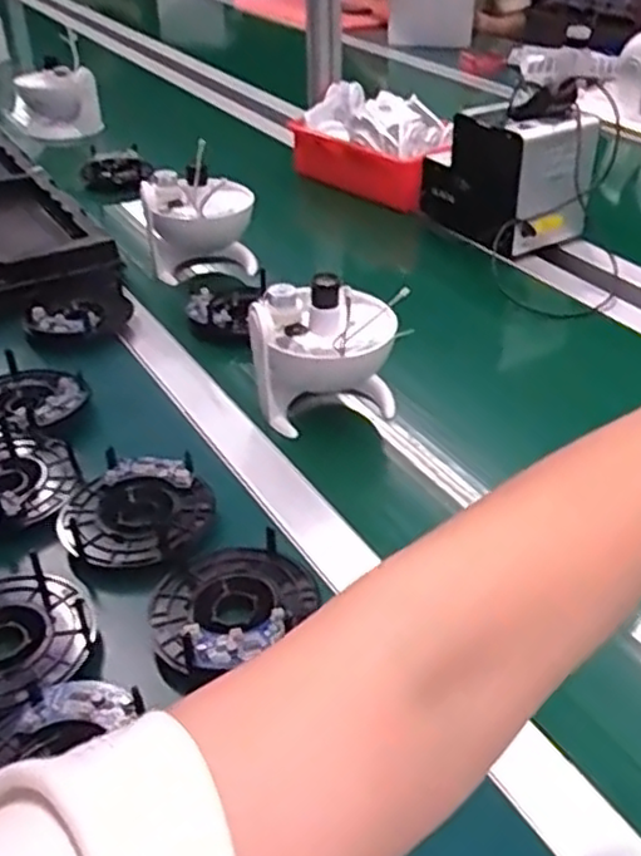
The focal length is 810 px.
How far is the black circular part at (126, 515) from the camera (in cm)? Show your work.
Endpoints: (59, 512), (216, 512)
Real size: about 11.0 cm
Size in pixels = 216 - 59 = 157 px
Distance = focal length * real size / size in pixels = 810 * 11.0 / 157 = 56.8 cm
